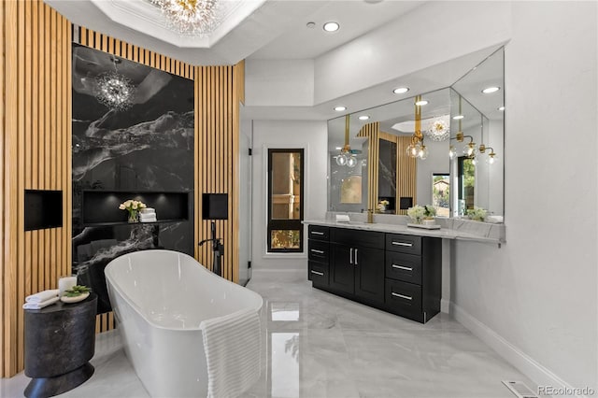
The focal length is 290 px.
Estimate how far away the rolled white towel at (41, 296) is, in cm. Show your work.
Edge pixels: (25, 301), (58, 291)
Physical size ~ 24.6 cm
Size in the image = sqrt((58 - 25)**2 + (301 - 291)**2) = 34 px
Distance from the camera = focal length * physical size / size in the image = 290 * 24.6 / 34 = 209.8 cm
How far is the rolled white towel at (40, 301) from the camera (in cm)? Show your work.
Edge pixels: (26, 301), (58, 300)
Physical size ~ 22.3 cm
Size in the image = sqrt((58 - 26)**2 + (301 - 300)**2) = 32 px
Distance from the camera = focal length * physical size / size in the image = 290 * 22.3 / 32 = 202.1 cm
